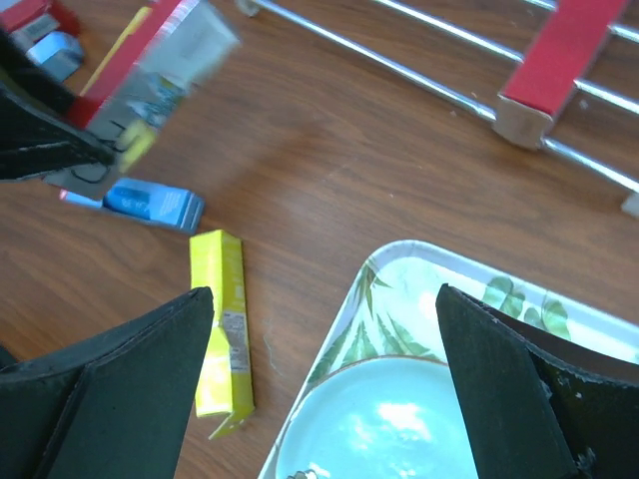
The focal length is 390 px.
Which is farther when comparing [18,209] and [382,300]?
[18,209]

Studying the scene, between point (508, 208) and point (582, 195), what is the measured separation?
5.8 centimetres

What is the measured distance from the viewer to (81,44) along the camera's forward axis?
1.740 feet

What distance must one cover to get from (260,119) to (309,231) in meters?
0.142

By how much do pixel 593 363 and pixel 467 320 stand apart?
1.74 inches

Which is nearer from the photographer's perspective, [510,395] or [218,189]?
[510,395]

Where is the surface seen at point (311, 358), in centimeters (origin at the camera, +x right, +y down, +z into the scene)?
(-1.4, 9.9, 34.5)

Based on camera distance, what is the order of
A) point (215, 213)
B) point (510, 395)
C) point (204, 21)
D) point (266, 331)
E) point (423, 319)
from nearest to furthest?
point (510, 395) < point (204, 21) < point (423, 319) < point (266, 331) < point (215, 213)

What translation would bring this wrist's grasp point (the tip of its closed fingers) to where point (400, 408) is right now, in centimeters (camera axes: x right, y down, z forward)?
(5.8, 10.8, 15.2)

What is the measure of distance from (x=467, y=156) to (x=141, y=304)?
353 mm

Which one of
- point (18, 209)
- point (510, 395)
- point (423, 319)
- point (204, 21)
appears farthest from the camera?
point (18, 209)

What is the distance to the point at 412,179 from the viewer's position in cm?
36.2

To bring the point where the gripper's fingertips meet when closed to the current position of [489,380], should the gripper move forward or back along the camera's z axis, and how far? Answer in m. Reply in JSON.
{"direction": "back", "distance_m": 0.049}

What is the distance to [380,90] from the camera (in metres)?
0.393

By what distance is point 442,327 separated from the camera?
5.62 inches

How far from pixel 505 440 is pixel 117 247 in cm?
43.7

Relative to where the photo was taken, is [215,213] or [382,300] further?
[215,213]

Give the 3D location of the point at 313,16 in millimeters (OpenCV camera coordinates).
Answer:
(-16, -259, 439)

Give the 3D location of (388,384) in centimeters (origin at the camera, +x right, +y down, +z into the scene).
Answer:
(4.7, 10.7, 30.2)

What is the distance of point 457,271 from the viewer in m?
0.325

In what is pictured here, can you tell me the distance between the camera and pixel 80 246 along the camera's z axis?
0.443 meters

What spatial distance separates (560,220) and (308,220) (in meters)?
0.218

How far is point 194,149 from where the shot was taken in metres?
0.436

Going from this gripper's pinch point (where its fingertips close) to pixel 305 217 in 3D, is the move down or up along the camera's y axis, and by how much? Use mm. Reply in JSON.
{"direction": "up", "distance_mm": 46}

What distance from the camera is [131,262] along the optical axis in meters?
0.419

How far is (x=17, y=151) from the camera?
27.4 cm

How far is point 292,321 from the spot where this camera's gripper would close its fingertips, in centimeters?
21.6
